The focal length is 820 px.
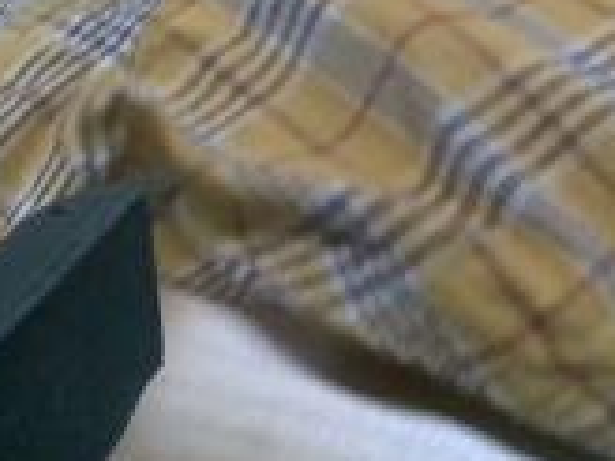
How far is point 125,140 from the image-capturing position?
0.14 meters

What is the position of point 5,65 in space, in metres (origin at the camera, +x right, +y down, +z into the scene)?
(-0.051, -0.029, 0.146)

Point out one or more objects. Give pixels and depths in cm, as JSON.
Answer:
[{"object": "sleeve hem", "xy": [601, 346], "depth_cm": 10.7}]

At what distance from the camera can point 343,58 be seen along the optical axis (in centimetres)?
13.8

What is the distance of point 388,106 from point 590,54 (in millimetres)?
37

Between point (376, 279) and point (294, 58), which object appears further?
point (294, 58)

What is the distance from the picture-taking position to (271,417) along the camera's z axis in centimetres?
13.3

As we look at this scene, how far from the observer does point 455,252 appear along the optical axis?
11.5 centimetres

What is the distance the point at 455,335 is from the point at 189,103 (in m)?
0.06

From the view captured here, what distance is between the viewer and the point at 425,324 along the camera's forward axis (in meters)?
0.12

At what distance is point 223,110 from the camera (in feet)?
0.47

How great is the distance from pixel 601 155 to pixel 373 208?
0.04 m

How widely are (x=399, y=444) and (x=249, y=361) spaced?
0.03m

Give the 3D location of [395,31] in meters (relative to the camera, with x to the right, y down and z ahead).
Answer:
(0.015, -0.033, 0.134)

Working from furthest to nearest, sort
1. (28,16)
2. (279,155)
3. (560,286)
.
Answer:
(28,16) > (279,155) > (560,286)

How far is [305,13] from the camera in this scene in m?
0.14

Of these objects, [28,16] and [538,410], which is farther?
[28,16]

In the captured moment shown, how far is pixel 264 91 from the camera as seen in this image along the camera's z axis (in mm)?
145
